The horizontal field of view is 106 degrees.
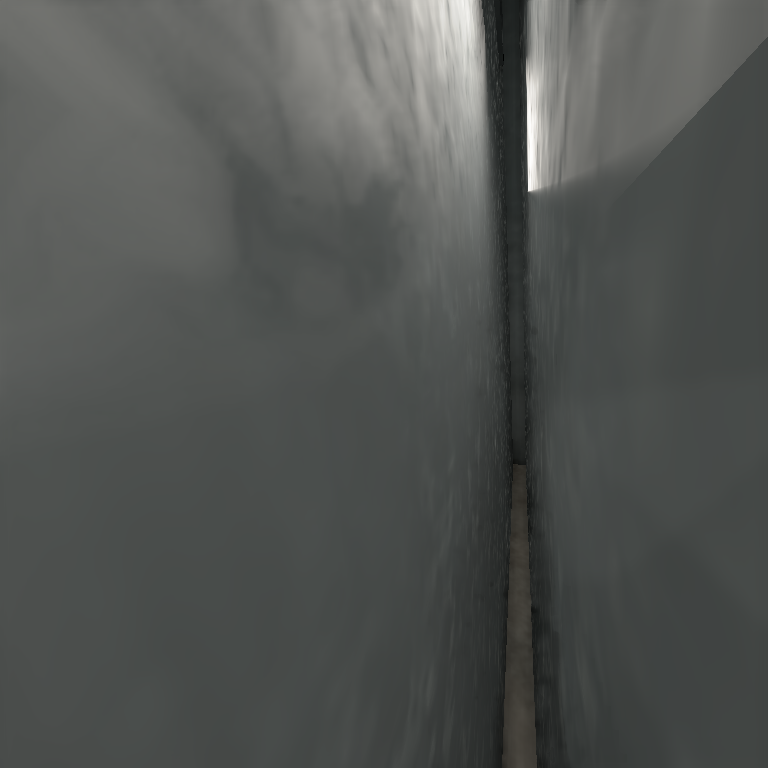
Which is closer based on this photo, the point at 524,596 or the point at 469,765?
the point at 469,765

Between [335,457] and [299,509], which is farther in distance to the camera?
[335,457]

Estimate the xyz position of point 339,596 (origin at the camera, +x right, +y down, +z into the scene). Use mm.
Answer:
(-19, 93, 127)

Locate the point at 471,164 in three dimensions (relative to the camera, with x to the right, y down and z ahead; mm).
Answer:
(156, -391, 518)

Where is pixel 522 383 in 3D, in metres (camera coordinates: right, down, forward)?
(1.136, -0.004, 2.383)

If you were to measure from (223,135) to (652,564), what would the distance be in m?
0.154

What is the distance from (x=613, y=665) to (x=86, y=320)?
0.176m

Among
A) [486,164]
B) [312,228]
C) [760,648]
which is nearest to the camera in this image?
[760,648]

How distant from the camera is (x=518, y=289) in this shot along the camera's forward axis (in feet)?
7.278

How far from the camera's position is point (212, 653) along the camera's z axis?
7.5 centimetres

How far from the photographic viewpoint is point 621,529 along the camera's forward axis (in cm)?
8.7

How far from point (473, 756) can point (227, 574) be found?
0.646 metres

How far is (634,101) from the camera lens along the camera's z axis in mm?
72

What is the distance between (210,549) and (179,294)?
0.212 feet

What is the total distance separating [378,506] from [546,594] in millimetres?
383

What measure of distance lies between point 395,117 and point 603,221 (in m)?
0.170

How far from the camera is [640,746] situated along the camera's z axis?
2.98 inches

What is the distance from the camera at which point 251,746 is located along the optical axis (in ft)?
0.280

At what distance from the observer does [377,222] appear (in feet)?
0.550

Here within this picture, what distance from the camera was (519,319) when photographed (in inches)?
89.34

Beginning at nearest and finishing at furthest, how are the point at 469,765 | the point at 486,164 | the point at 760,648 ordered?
the point at 760,648 < the point at 469,765 < the point at 486,164

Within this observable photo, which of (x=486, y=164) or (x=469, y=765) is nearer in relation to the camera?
(x=469, y=765)

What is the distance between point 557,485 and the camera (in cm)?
24.6
